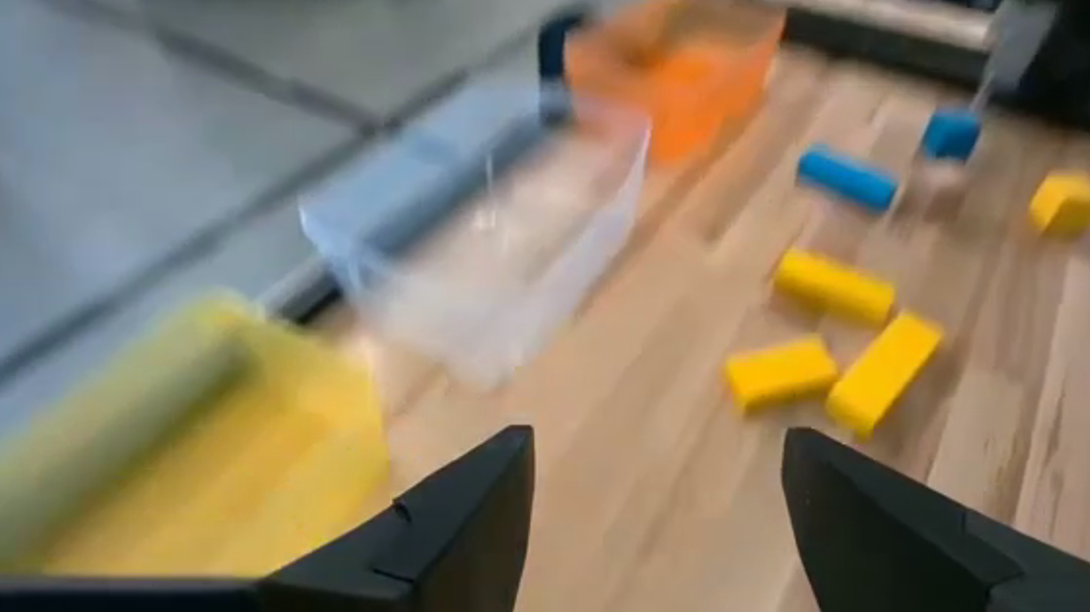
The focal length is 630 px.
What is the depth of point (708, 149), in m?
0.530
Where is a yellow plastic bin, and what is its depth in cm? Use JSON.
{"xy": [199, 468], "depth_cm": 33.1}
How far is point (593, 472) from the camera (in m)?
0.334
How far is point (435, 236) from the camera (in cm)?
45.3
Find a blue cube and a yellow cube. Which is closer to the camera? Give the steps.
Blue cube: at (952, 131), depth ≈ 50.8 cm
Yellow cube: at (1065, 205), depth ≈ 45.1 cm
Compare the depths: 45.1 < 50.8
Closer: yellow cube
